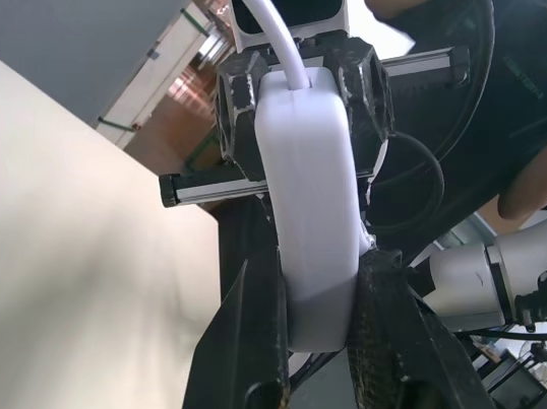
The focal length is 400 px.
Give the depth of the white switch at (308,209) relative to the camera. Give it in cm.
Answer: ~7.1cm
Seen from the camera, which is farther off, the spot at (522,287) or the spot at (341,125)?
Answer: the spot at (522,287)
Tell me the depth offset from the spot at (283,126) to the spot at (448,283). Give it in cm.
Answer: ~23.2cm
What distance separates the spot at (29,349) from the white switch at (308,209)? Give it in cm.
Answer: ~21.6cm
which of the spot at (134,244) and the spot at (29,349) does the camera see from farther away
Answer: the spot at (134,244)
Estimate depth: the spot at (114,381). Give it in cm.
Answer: ~23.9cm
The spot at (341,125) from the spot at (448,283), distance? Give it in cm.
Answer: ~27.1cm
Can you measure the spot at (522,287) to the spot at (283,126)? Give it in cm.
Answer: ~29.2cm
